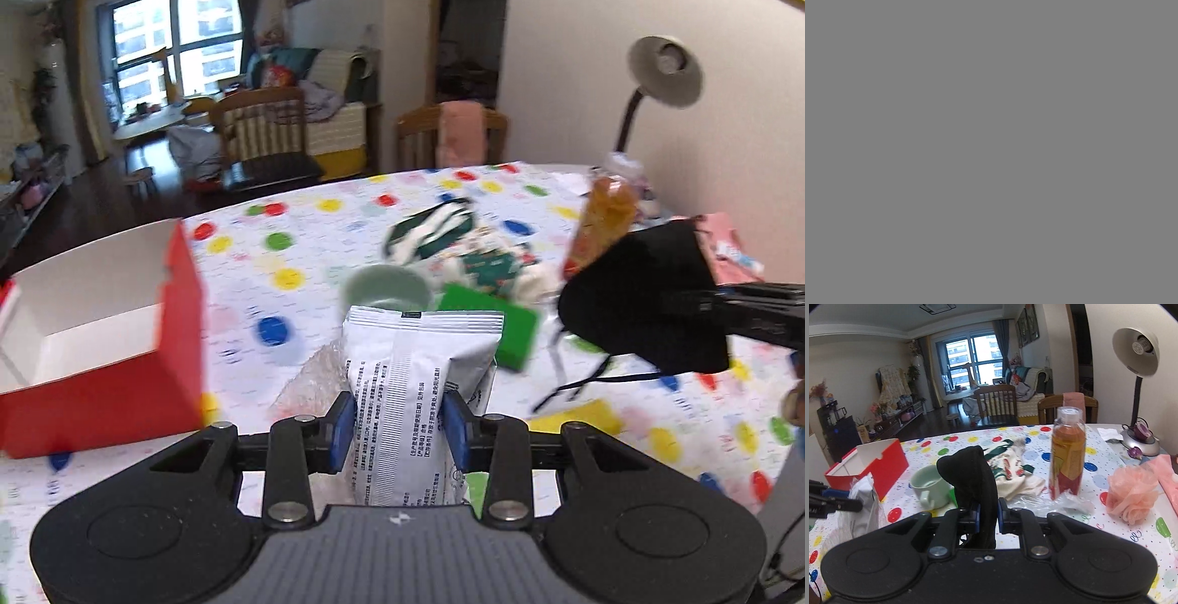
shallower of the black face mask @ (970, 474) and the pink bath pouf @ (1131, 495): the black face mask
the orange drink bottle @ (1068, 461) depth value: 11in
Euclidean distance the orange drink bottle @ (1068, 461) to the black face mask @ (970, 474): 9in
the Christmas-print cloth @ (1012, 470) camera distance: 15in
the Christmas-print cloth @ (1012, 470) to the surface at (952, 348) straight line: 207in
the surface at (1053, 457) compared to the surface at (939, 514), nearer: the surface at (1053, 457)
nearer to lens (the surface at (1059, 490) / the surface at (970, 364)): the surface at (1059, 490)
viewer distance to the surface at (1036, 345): 84in
